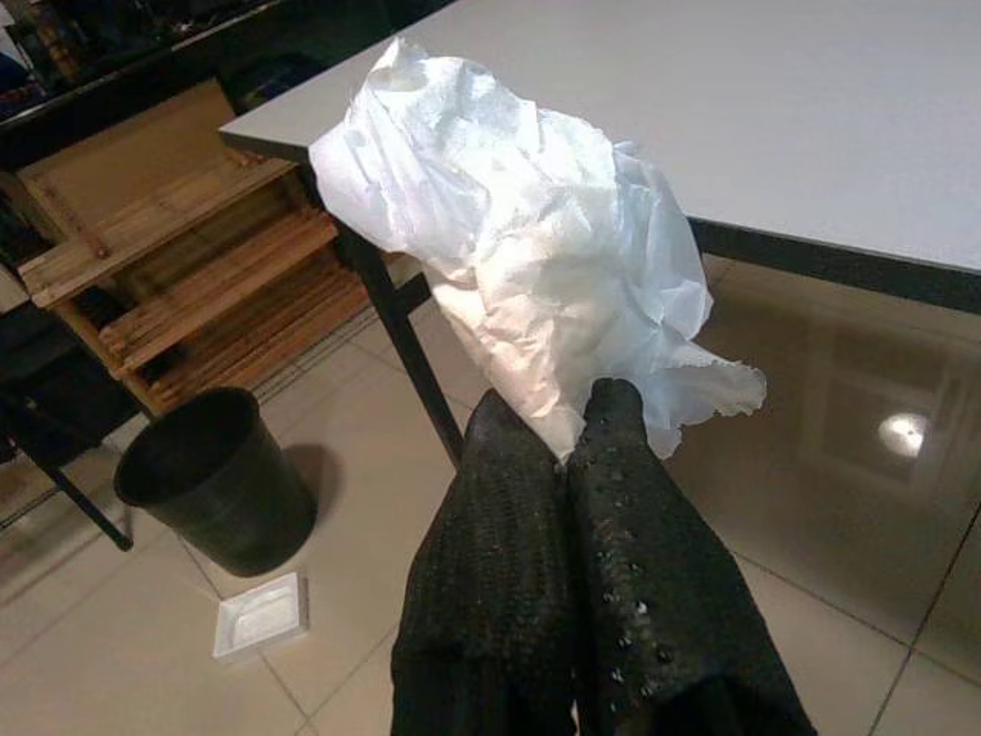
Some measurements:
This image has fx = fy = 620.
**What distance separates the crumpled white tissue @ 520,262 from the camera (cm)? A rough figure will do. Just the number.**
8

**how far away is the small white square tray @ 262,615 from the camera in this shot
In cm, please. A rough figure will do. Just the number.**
98

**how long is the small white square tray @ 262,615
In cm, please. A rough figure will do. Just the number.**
15

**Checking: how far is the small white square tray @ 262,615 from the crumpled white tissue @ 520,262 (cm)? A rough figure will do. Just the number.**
105

